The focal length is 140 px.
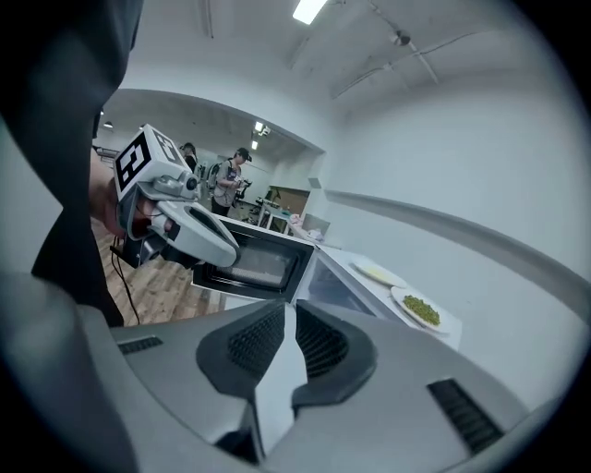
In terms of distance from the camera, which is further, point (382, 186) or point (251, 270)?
point (382, 186)

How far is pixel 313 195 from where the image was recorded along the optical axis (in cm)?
258.0

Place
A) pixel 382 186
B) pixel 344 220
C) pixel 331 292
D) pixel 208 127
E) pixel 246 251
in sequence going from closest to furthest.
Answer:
pixel 246 251
pixel 331 292
pixel 382 186
pixel 344 220
pixel 208 127

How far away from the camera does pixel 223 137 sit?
424.9 centimetres

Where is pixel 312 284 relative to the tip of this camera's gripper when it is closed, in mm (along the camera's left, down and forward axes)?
(-76, 127, 376)

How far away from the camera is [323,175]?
231.7cm

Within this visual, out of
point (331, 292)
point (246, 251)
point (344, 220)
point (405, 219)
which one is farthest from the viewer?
point (344, 220)

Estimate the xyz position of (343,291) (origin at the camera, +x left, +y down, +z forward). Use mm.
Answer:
(-222, 258, 579)

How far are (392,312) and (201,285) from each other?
0.510m

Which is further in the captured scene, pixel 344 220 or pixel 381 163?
pixel 344 220

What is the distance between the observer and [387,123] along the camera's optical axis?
1320mm

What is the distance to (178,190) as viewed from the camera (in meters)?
0.144

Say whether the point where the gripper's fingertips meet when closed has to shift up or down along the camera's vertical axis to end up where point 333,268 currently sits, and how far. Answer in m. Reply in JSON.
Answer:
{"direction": "down", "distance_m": 0.040}

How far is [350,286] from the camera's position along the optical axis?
29.5 centimetres

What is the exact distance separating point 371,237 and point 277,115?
7.472ft

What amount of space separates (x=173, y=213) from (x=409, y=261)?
1540 mm

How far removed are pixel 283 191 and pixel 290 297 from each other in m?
4.584

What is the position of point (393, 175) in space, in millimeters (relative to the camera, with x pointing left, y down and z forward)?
(-1057, -619, 1221)

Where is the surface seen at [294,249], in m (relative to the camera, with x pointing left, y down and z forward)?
(-0.003, 0.050, 0.432)

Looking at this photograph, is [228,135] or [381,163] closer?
[381,163]

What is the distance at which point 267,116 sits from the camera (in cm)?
179.3

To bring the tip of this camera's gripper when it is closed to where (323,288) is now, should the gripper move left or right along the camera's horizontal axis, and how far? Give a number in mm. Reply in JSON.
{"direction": "right", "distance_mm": 127}

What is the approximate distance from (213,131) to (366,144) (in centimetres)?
519.4

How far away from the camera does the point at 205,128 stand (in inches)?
151.64

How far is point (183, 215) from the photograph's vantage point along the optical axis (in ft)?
0.409

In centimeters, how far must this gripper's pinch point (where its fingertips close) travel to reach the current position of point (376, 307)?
22.1

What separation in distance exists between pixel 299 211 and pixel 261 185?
294.7 centimetres
